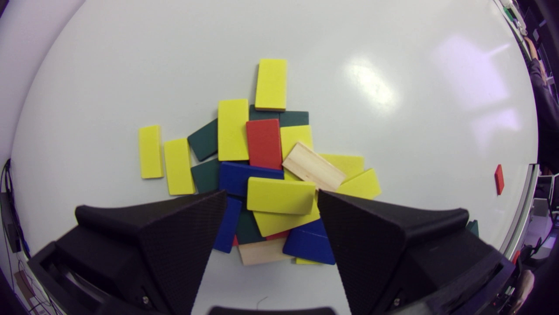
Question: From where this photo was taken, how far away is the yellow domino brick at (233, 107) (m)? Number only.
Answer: 0.132

